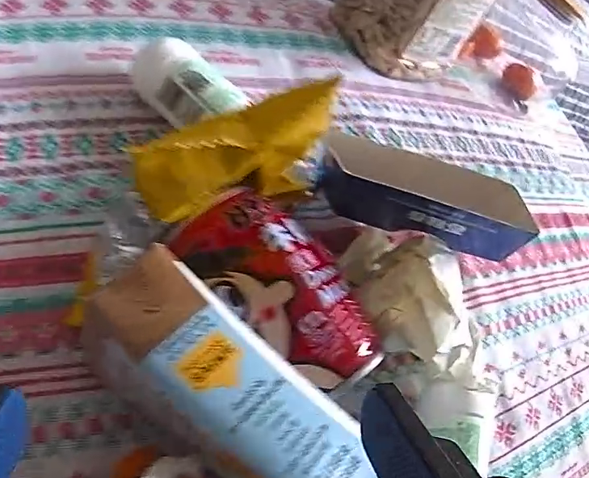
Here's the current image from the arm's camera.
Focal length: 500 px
From the camera's point of view, which is nearer: the point at (54, 85) or the point at (15, 159)? Reply in plain English. Answer: That's the point at (15, 159).
Quick one: depth of the point at (458, 117) (centimeters)? Round it. Reply in plain English. Answer: The depth is 38 centimeters.
Need depth of the point at (557, 335) from the camera. Use centimeters. Round it. Reply in plain English. Answer: Roughly 30 centimeters.
What distance is the point at (297, 83) from the camera at (centimeters)? Round it. Reply in plain English. Answer: That's 32 centimeters.
How far away does the point at (557, 454) sit from the point where this was shot (centimeters)? Round it. Reply in plain English. Answer: Approximately 25 centimeters.
If I'm looking through this camera, how far away is the point at (583, 69) (centimeters)? Round it. Reply in plain English. Answer: The point at (583, 69) sits about 61 centimeters away.
In three-dimensional space, how far apart are the point at (15, 159) and the point at (54, 85) (centimeters)? Round it. Reply in plain English. Answer: That's roughly 6 centimeters.
How much is the distance from the point at (458, 117) to the point at (557, 335) (centimeters)? Round it. Reply in plain English. Answer: Around 19 centimeters, point to point.
